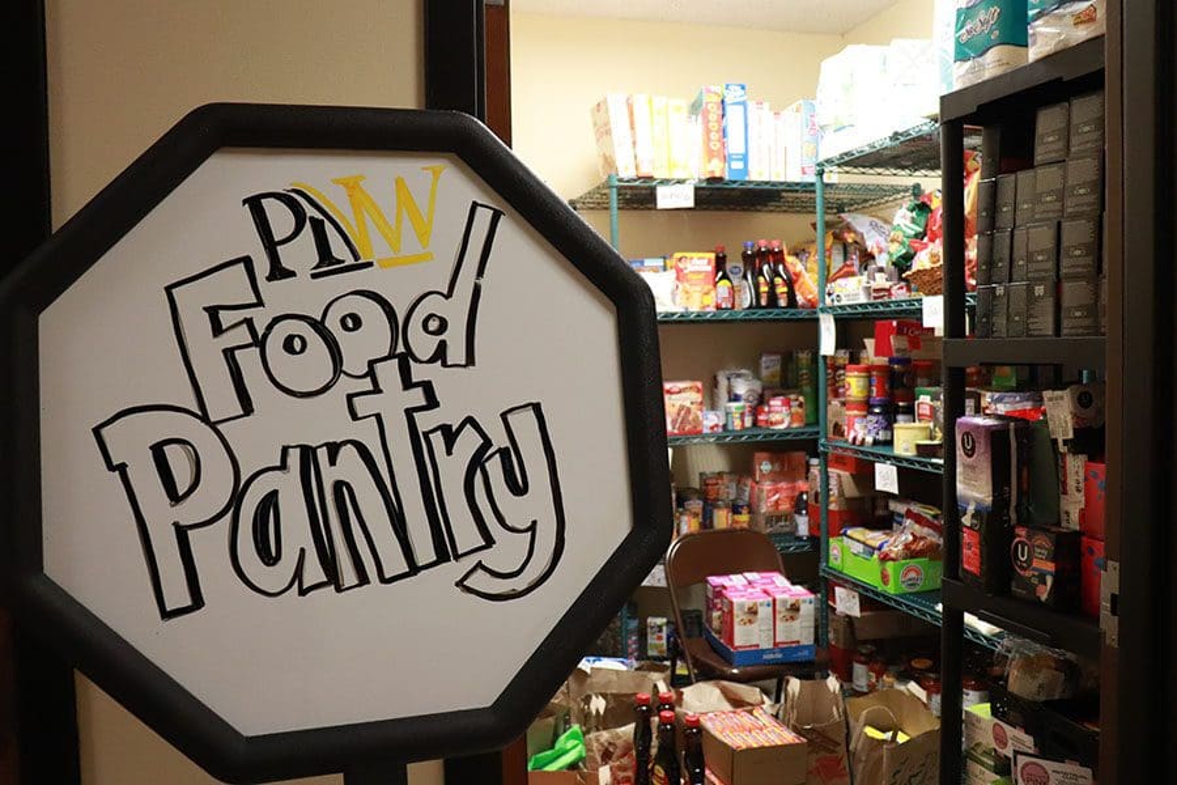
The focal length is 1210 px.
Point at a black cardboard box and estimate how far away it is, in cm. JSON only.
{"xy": [1046, 565], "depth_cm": 210.6}
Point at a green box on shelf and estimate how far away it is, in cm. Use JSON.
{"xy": [887, 571], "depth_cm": 331.7}
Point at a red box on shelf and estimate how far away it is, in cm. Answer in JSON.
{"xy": [1090, 575], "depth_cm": 206.9}
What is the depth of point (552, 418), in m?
1.009
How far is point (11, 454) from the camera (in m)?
0.956
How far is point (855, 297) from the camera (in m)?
3.617
